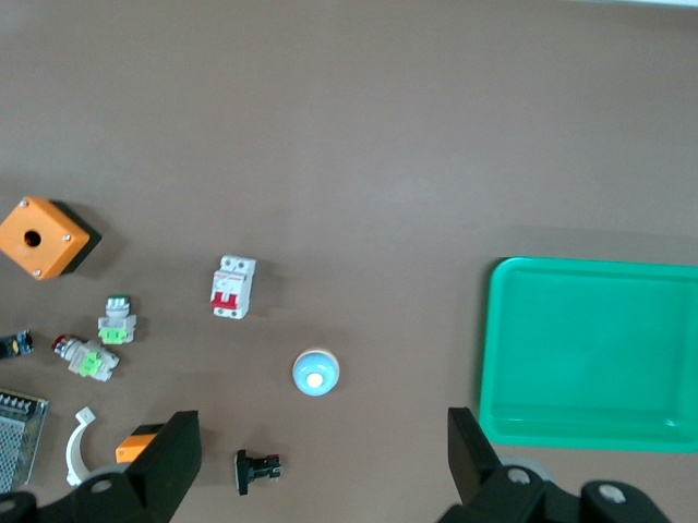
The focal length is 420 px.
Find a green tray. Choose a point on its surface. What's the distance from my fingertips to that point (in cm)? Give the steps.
Where the fingertips would meet: at (323, 416), depth ≈ 16.4 cm
Green tray: at (590, 367), depth ≈ 60.6 cm
Forward = object depth - fingertip depth = 60.6 - 16.4 = 44.2 cm
Right of the fingertips ≈ 35.7 cm
Down from the fingertips ≈ 9.2 cm
Straight-line distance = √(forward² + right² + down²) = √(44.2² + 35.7² + 9.2²) = 57.6 cm
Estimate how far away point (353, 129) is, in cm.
57.1
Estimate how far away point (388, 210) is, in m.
0.58
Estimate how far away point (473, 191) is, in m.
0.58
